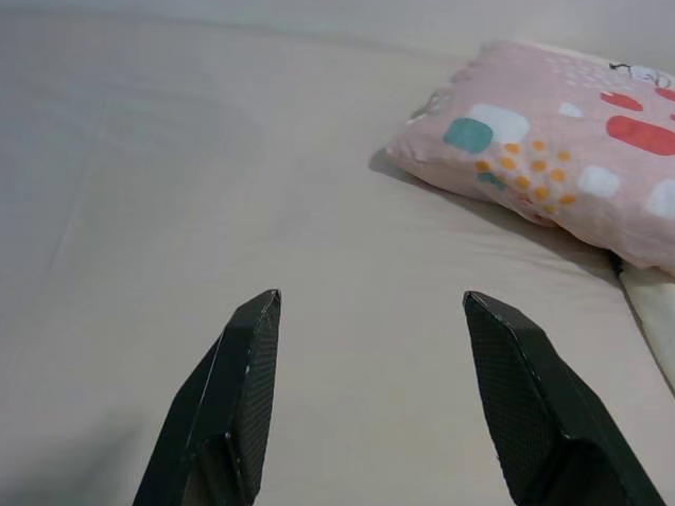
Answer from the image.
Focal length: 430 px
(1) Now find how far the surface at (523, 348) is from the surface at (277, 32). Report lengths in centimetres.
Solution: Close to 89.4 cm.
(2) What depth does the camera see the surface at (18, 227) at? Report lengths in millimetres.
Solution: The camera is 447 mm from the surface at (18, 227).
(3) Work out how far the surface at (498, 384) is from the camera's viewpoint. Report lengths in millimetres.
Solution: That's 90 mm.
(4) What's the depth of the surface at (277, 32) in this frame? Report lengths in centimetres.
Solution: Roughly 83.8 cm.
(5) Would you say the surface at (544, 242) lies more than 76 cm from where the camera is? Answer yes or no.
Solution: no
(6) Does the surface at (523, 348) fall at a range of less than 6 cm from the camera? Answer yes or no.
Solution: no
